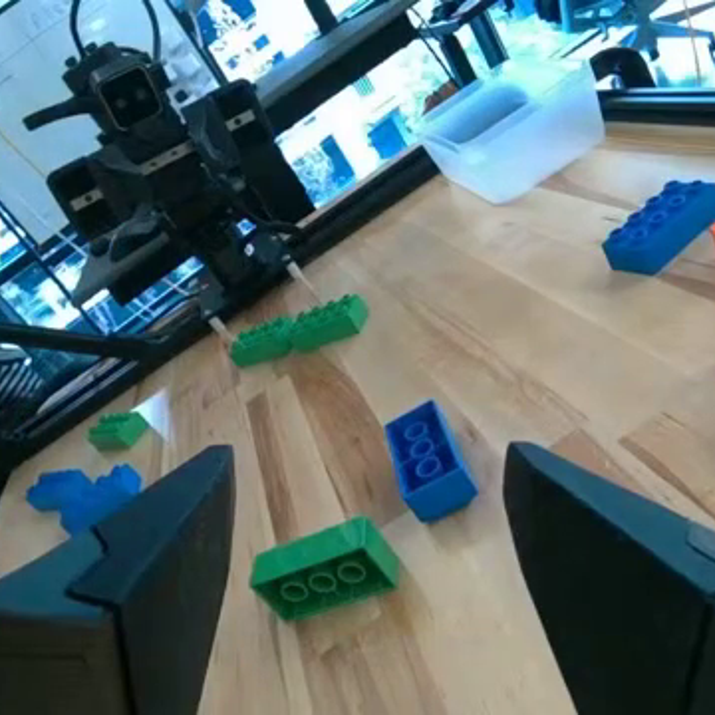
Give your best guess for how wide the green block at [324, 563] is. -> In reality, the green block at [324, 563] is 1.5 in wide.
wondering how long the green block at [324, 563] is -> The actual length of the green block at [324, 563] is close to 2.7 in.
Taking depth into account, what's the distance between the green block at [324, 563] and the blue block at [426, 457]? -> Measured in 3D, the distance from the green block at [324, 563] to the blue block at [426, 457] is 2.9 in.
